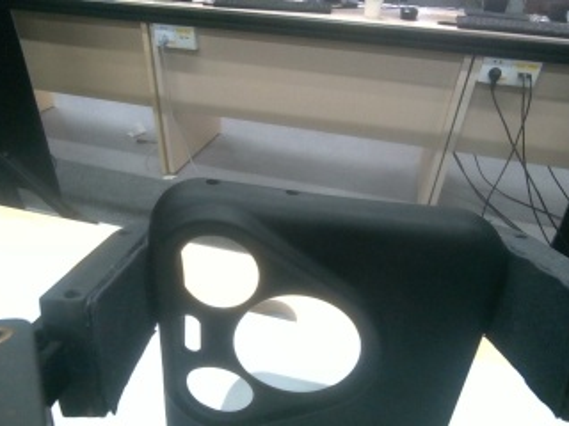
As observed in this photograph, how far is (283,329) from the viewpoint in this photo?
34.0cm

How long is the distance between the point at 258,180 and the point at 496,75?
1.052 m

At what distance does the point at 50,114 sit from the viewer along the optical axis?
2433 mm

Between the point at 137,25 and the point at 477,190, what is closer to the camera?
the point at 137,25

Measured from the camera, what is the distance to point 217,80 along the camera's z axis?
154.1 cm

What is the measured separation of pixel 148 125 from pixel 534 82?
6.322 feet

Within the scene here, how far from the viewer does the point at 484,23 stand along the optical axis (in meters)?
1.236

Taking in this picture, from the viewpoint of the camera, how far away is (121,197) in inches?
66.28

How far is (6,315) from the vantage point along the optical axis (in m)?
0.340

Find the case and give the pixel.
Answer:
[320, 258]

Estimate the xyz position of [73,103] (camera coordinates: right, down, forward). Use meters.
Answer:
(-1.413, -0.733, 2.559)

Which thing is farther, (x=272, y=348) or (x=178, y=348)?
(x=272, y=348)

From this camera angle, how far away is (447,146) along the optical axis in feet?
4.790

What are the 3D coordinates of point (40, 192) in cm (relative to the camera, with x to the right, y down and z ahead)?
(-88.3, -7.4, 137.6)

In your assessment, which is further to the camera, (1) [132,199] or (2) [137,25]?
(1) [132,199]

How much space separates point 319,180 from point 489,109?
800 mm

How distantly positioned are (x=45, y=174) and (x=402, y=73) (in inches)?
52.36

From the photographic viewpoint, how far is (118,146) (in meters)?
2.096
